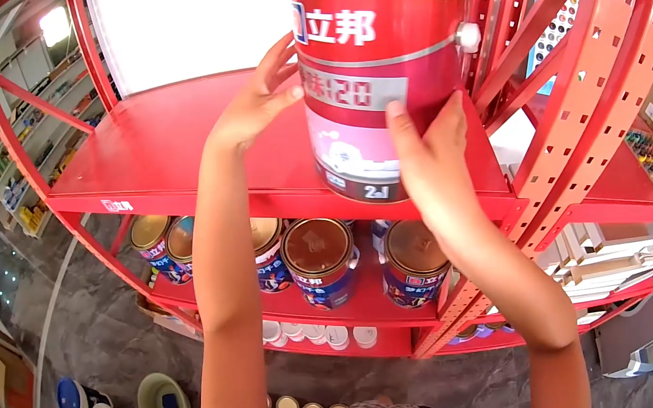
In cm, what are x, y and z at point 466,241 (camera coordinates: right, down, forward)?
(10.6, 2.9, 20.1)

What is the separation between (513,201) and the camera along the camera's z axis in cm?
32.7

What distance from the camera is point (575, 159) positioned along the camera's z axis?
24.9 centimetres

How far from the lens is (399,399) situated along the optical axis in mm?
1159

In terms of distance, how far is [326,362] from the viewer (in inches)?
53.73

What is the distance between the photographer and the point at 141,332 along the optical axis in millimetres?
1624

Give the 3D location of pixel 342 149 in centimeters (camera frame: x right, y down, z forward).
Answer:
(1.6, -5.6, 29.6)

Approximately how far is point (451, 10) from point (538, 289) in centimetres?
27.0

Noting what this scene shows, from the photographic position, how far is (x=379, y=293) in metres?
0.831

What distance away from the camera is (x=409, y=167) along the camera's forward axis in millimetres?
207

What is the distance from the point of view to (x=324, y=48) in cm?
24.3

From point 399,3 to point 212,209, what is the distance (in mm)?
273

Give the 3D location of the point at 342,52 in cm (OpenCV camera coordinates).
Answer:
(1.0, -13.8, 24.1)

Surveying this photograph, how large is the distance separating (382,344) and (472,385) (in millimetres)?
578

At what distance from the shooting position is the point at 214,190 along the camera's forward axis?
30.4 centimetres
